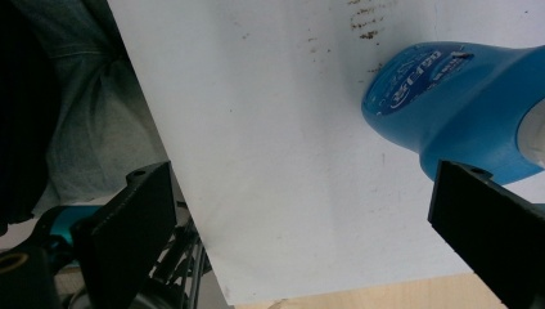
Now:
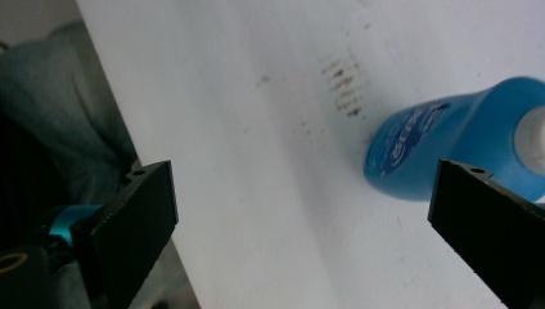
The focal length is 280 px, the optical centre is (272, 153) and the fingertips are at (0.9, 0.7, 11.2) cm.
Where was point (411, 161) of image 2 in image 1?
[411, 110]
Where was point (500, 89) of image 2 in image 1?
[536, 56]
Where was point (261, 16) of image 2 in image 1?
out of view
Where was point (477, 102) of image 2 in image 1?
[504, 65]
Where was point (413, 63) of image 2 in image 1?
out of view
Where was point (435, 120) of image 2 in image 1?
[451, 70]
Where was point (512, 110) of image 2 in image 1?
[536, 86]
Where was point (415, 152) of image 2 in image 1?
[418, 101]
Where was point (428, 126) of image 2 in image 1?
[441, 76]
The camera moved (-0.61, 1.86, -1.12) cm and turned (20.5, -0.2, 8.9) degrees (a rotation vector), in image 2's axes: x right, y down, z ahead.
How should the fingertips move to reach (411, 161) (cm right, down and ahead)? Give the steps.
In image 1: (411, 110)
Lens distortion: small
Without the rotation = (411, 110) rotated by (-20.5, 0.2, -8.9) degrees = (411, 190)
Disparity in y = 190 − 161 = 29 px
Pixels from centre = 190 − 153 = 37 px
Depth = (focal length × move down − pixels from centre × move ahead) ÷ disparity = (280 × 1.86 − 37 × (-1.12)) ÷ 29 = (520.8 − (-41.44)) ÷ 29 = 562.24 ÷ 29 = 19.4 cm
Right of the camera = (x − centre x) × depth ÷ focal length = (411 − 272) × 19.4 ÷ 280 = 9.6 cm
Down from the camera = (y − centre y) × depth ÷ focal length = (161 − 153) × 19.4 ÷ 280 = 0.6 cm
From the fingertips = (right, down, depth) − fingertips = (9.6, 0.6, 19.4) − (0.9, 0.7, 11.2) = (8.7, -0.1, 8.2) cm
Is that point where the fingertips would close? no
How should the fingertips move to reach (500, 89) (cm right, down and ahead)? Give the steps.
In image 1: (536, 56)
Lens distortion: small
Without the rotation = (536, 56) rotated by (-20.5, 0.2, -8.9) degrees = (508, 123)
Disparity in y = 123 − 89 = 34 px
Pixels from centre = 123 − 153 = -30 px
Depth = (focal length × move down − pixels from centre × move ahead) ÷ disparity = (280 × 1.86 − (-30) × (-1.12)) ÷ 34 = (520.8 − 33.6) ÷ 34 = 487.2 ÷ 34 = 14.3 cm
Right of the camera ≈ 11.8 cm
Down from the camera ≈ -3.3 cm
From the fingertips = (right, down, depth) − fingertips = (11.8, -3.3, 14.3) − (0.9, 0.7, 11.2) = (10.9, -4.0, 3.1) cm
Is that point where the fingertips would close? no
